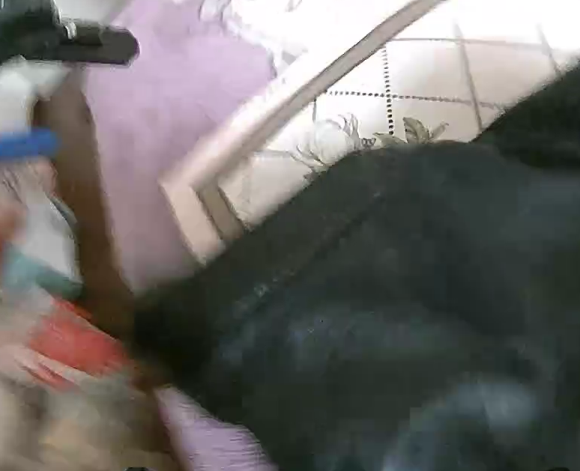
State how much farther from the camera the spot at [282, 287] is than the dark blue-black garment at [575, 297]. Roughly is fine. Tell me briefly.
Approximately 54 mm.
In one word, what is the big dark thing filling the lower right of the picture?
Fabric
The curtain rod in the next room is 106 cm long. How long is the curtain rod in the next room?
106 cm
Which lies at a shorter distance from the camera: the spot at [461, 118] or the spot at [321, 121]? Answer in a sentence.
It looks like the spot at [461, 118] is nearer.
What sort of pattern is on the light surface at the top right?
Flowers and grid lines
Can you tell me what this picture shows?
A blurry, tilted close-up shows a dark piece of fabric lying over a pale-framed board with a floral and grid pattern, with a purple surface and some colorful items to the left.
